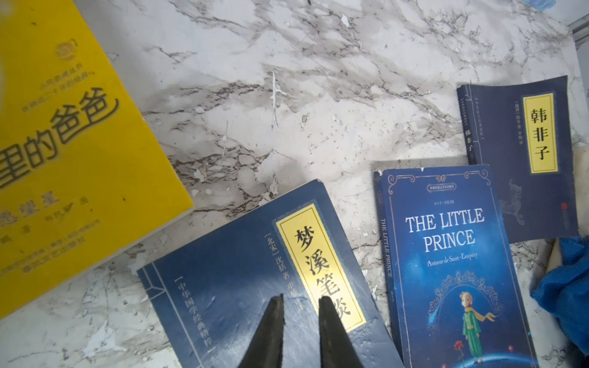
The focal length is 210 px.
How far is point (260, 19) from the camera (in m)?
0.180
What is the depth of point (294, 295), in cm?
14.0
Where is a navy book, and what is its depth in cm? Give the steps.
Pixel: (283, 251)
Edges: (176, 354), (361, 272)
Size in the image = √((361 - 176)² + (354 - 272)²) = 202 px
True size ≈ 12.6 cm
Distance from the camera = focal length · true size / size in the image = 210 · 12.6 / 202 = 13.1 cm
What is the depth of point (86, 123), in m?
0.113
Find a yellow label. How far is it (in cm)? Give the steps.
Pixel: (301, 229)
Edges: (294, 213), (347, 331)
Size in the image = √((347 - 294)² + (331 - 213)²) = 129 px
True size ≈ 8.6 cm
Distance from the camera = focal length · true size / size in the image = 210 · 8.6 / 129 = 14.0 cm
